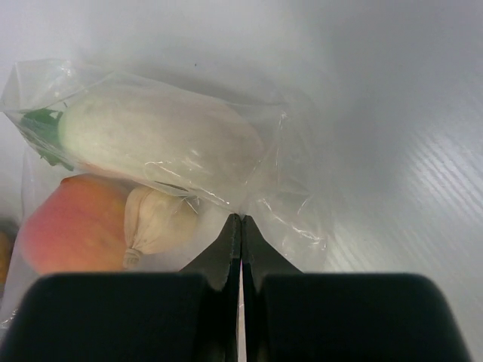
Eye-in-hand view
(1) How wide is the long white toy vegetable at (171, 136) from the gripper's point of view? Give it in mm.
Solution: Approximately 61mm.
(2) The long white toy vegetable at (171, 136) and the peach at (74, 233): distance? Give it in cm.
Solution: Estimated: 8.8cm.
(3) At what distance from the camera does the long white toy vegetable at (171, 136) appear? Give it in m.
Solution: Approximately 0.179m.
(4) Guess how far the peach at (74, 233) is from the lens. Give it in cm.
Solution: Looks like 18.3cm.
